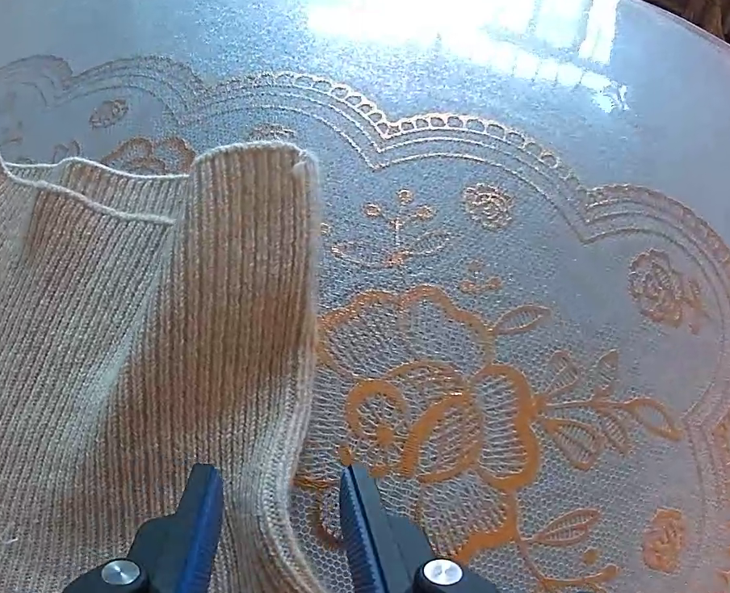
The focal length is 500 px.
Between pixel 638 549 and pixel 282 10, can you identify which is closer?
pixel 638 549

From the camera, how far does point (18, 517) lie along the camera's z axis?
0.119m

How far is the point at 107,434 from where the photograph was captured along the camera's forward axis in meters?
0.128

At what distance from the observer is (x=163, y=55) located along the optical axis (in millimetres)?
221

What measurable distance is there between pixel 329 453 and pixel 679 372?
0.134 meters

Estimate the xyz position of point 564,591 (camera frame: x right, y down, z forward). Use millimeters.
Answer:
(68, 90, 128)

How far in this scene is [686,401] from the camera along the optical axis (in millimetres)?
155

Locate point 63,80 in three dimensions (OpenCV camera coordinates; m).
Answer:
(-0.158, -0.125, 0.217)

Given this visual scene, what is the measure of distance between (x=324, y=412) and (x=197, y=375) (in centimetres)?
4.1

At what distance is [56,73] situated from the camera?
0.220 meters

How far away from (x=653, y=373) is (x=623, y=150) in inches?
4.07

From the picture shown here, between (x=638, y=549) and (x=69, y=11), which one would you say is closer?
(x=638, y=549)

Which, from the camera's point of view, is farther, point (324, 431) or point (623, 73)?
point (623, 73)

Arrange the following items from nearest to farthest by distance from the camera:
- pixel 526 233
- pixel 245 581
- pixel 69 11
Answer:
1. pixel 245 581
2. pixel 526 233
3. pixel 69 11

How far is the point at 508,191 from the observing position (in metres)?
0.186

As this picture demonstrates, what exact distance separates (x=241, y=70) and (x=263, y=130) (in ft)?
0.145

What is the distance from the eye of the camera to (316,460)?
14.3 cm

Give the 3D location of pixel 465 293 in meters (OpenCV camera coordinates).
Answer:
(0.034, -0.001, 0.167)

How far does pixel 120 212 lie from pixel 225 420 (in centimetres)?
8.6

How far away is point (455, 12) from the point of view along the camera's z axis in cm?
23.7

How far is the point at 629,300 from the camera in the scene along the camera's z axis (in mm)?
170

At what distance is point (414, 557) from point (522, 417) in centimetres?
8.1

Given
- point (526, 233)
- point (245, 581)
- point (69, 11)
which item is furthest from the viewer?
point (69, 11)
